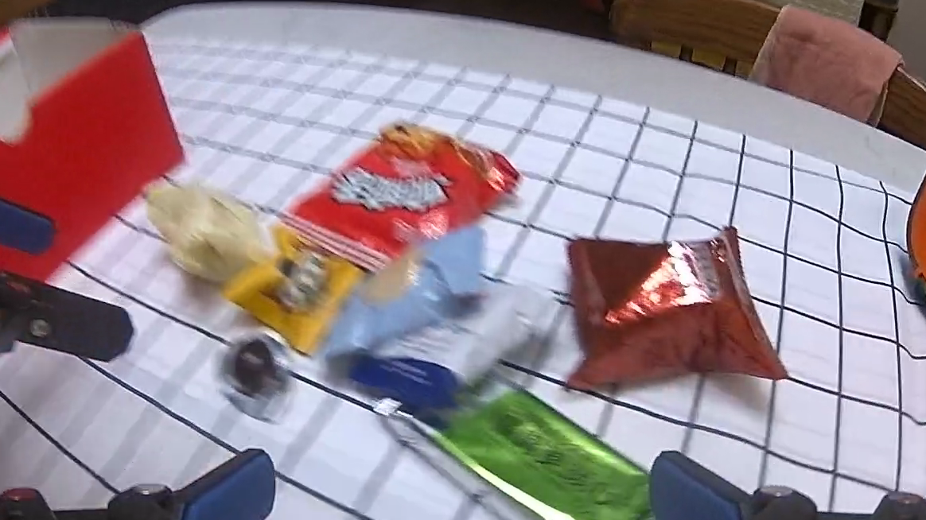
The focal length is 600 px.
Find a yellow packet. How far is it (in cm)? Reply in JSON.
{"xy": [302, 287], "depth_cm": 28.1}
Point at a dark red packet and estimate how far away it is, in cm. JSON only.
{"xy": [656, 308], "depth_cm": 23.9}
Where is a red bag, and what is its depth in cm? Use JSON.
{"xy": [418, 186], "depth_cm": 31.0}
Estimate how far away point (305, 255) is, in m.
0.29
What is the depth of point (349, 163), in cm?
32.5
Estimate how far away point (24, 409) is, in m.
0.26
